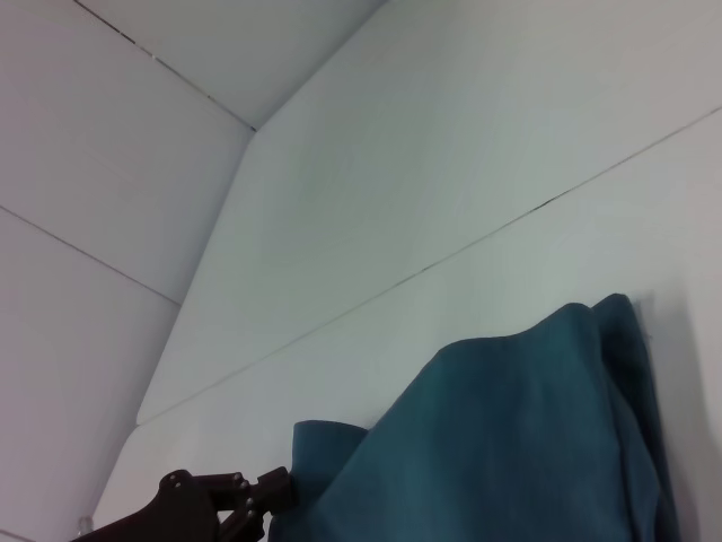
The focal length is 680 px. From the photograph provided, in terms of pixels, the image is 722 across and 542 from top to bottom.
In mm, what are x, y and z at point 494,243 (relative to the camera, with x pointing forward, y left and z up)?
(475, -88, 22)

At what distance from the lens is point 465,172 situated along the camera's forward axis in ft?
1.84

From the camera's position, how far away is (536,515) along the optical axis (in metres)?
0.28

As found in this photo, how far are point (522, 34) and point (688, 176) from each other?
292 millimetres

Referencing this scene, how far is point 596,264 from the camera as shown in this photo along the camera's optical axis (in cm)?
38.6

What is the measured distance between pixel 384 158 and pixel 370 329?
23.2cm

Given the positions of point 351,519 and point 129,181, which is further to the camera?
point 129,181

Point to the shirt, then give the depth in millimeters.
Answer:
(508, 453), 300 millimeters

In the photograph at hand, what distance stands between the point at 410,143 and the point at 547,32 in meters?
0.17

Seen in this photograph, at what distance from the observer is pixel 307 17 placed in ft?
3.43

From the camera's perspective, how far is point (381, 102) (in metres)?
0.81

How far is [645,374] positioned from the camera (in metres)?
0.31

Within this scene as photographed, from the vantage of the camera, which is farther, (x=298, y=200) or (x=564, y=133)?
(x=298, y=200)

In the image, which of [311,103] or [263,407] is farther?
[311,103]

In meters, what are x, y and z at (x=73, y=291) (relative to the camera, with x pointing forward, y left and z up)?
(0.986, 0.420, -0.025)

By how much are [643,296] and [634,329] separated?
27mm

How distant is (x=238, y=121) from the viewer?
1.24 meters

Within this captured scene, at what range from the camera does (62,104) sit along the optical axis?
1.04 m
